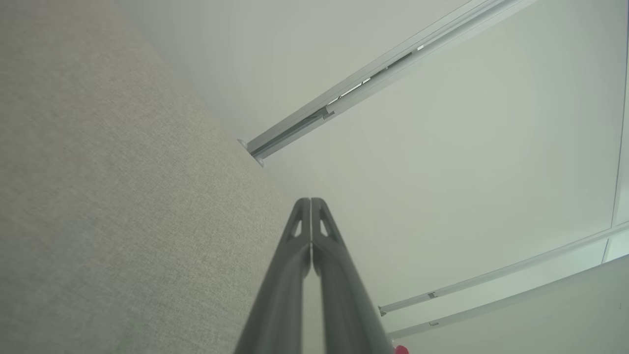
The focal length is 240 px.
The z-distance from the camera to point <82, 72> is 20 centimetres.
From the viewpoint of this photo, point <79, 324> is 13 centimetres away.
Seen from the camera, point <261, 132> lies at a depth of 69 centimetres.
